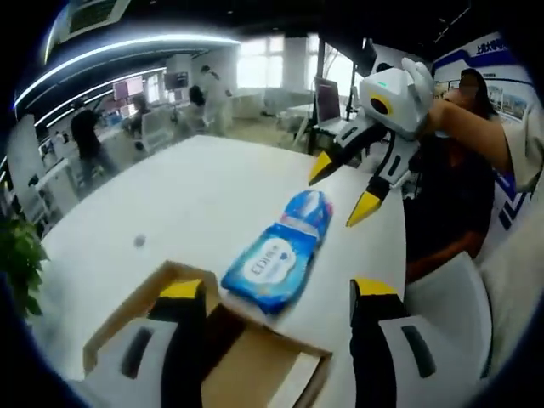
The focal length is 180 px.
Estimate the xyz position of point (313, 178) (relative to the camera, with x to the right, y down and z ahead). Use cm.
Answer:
(4.7, -3.2, 23.8)

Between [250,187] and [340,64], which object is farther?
[340,64]

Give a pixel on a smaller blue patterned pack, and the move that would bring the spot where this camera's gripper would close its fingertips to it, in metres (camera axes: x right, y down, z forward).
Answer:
[308, 210], offset (0.068, -0.033, 0.267)

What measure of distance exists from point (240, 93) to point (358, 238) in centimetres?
514.7

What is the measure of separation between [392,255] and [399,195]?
1.008 ft

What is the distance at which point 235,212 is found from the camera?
0.464 metres

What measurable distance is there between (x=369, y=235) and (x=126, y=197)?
81.1 centimetres

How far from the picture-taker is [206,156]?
0.750 m

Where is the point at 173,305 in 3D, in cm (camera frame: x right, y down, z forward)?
(-4.9, 4.8, 6.3)

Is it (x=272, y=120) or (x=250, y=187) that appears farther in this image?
(x=272, y=120)

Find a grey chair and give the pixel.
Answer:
[450, 297]

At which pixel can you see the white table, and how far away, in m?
(170, 205), 0.473 m

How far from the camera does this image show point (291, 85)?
397.6cm

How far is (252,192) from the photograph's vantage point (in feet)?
1.761

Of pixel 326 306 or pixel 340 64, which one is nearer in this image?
pixel 326 306

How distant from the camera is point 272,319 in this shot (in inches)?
9.93

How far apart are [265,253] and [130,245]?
1.189 feet

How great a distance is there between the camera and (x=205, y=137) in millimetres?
1002

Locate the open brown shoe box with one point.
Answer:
(246,365)

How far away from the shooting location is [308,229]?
371mm

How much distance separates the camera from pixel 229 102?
347.0 centimetres
